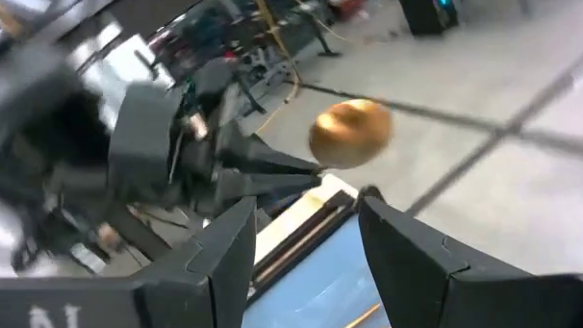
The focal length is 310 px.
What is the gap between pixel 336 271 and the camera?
0.616 m

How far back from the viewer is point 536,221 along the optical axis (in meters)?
1.331

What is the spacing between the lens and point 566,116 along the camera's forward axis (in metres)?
1.653

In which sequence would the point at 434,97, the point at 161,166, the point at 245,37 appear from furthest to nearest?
1. the point at 245,37
2. the point at 434,97
3. the point at 161,166

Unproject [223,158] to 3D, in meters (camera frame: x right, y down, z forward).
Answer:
(-0.051, -0.004, 0.234)

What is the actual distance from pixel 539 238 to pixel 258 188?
1490 mm

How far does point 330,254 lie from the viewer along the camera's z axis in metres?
0.657

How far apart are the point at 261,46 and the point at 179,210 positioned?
4189 millimetres

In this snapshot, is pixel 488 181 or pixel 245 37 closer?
pixel 488 181

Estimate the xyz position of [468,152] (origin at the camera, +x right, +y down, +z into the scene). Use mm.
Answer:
(1033, -68, 1833)

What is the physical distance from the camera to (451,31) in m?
3.121

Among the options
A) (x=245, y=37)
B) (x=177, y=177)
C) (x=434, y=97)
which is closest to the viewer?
(x=177, y=177)

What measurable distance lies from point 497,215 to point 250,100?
3.813 metres

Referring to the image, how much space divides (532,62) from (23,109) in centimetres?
274.0

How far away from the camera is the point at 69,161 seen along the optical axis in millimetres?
216

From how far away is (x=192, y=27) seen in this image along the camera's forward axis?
3981 millimetres

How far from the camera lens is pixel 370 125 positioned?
0.182 m

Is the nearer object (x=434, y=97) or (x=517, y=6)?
(x=434, y=97)

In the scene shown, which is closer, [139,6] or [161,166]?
[161,166]

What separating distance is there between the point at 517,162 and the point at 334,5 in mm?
4666

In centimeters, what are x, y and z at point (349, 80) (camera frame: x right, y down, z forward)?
(66.7, -96.4, 359.9)

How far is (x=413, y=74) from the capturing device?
114.14 inches

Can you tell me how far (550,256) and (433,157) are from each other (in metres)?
0.852
